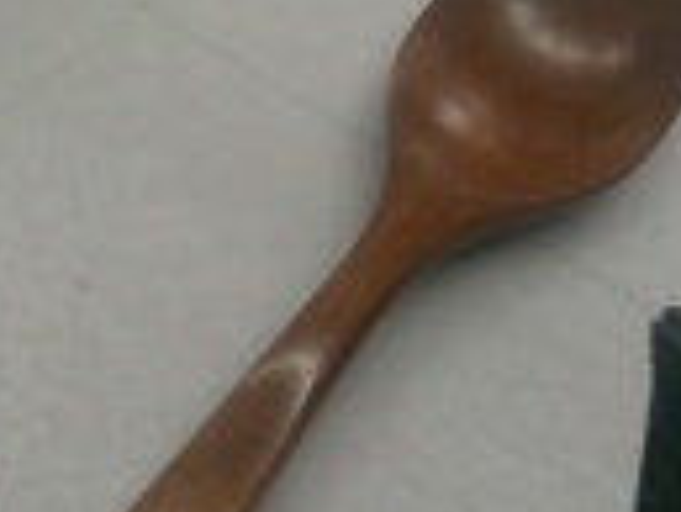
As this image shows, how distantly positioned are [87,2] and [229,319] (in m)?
0.07

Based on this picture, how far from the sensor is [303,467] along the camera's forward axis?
148 mm

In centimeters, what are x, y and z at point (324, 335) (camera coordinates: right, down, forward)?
(-0.2, 1.1, 15.2)

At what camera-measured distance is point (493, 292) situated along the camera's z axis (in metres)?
0.17

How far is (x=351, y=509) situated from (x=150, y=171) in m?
0.06

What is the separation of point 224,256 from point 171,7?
5.5cm

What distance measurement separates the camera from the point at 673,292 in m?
0.17

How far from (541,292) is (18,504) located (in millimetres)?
80

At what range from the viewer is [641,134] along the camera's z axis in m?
0.17

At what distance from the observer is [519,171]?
0.554 ft

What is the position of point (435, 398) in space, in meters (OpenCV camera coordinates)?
(0.012, 0.019, 0.157)

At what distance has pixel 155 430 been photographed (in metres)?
0.15

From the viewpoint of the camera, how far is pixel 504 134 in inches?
6.77

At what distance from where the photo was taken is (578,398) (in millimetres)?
160

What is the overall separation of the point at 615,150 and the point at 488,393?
42 millimetres

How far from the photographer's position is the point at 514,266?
17.3 centimetres

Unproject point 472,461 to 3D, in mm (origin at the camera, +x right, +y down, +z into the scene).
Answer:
(17, 27, 152)

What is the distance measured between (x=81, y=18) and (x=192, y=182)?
4.2 cm
